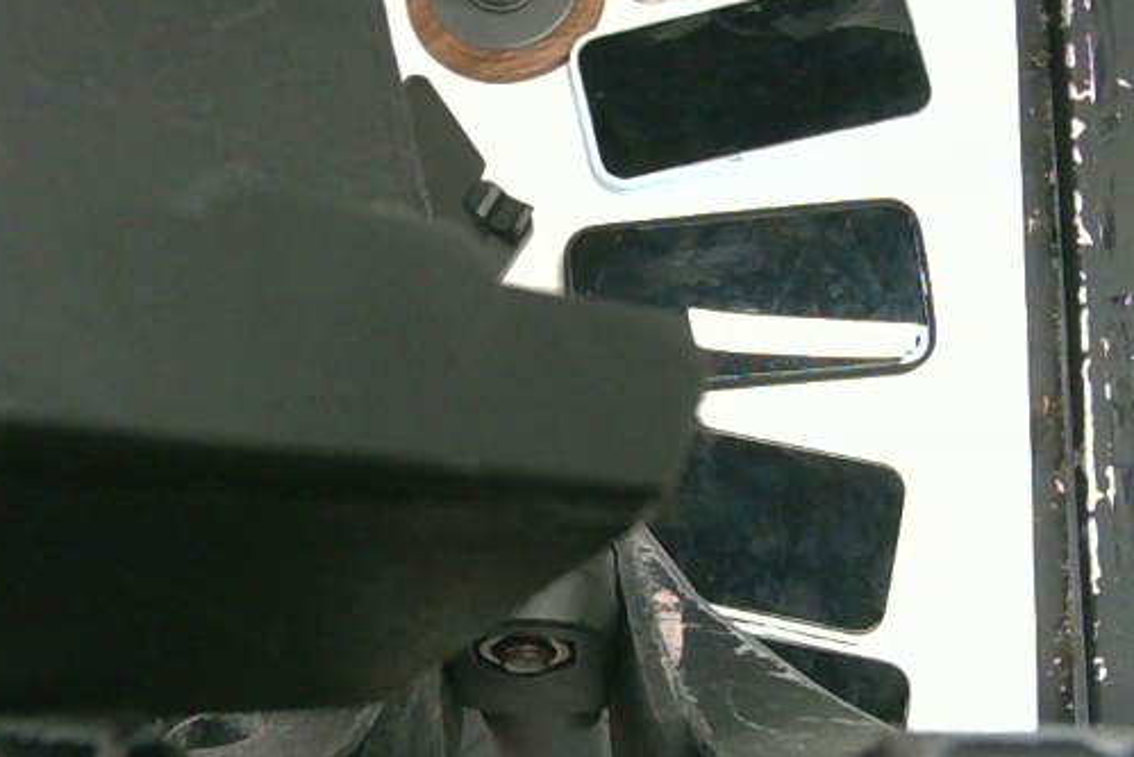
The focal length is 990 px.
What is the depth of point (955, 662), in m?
0.39
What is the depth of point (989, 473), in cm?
40.0
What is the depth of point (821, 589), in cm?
39.0
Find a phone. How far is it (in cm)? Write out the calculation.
Location: (791, 67)
Opposite edges: (583, 117), (914, 36)
Size in pixels = √((914 - 583)² + (117 - 36)²) = 341 px
Physical size ≈ 14.8 cm
Distance from the camera = focal length × physical size / size in pixels = 990 × 14.8 / 341 = 43.0 cm
